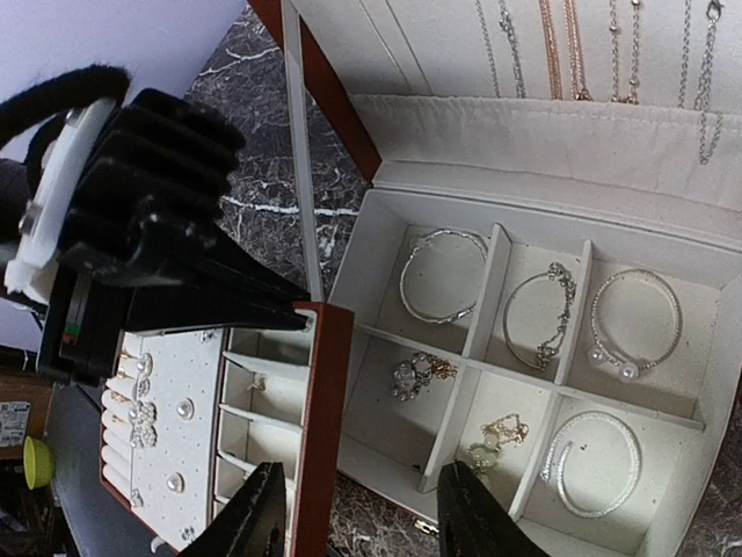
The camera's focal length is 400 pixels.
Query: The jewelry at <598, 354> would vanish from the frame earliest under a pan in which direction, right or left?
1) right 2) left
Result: 2) left
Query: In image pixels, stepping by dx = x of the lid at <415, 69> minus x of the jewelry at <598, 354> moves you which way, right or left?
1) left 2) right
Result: 1) left
